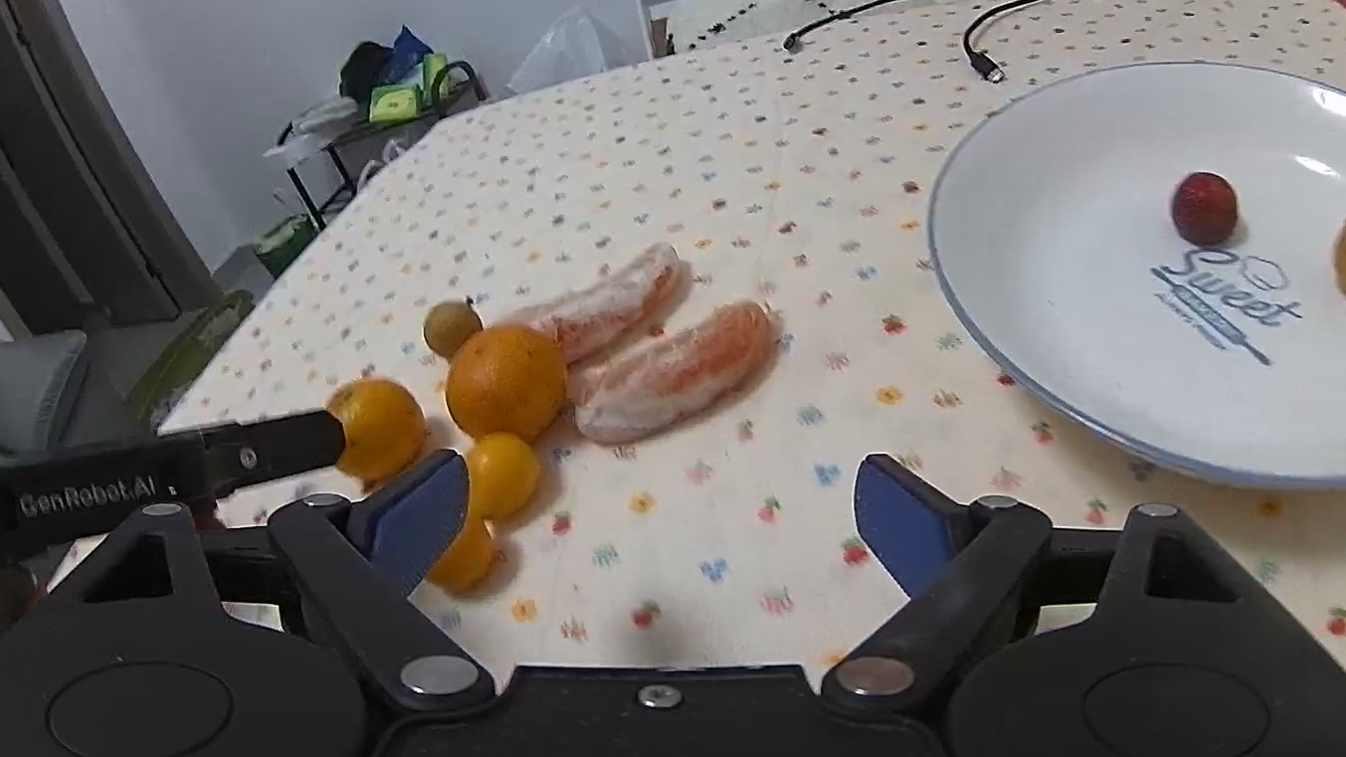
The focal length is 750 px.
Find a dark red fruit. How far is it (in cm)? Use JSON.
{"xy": [1204, 208], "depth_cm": 19.4}
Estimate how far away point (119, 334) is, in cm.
263.6
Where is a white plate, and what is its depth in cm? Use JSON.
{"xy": [1232, 365], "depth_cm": 16.4}
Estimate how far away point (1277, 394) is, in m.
0.15
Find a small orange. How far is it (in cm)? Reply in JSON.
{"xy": [507, 374], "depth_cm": 23.2}
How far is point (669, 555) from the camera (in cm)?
19.2
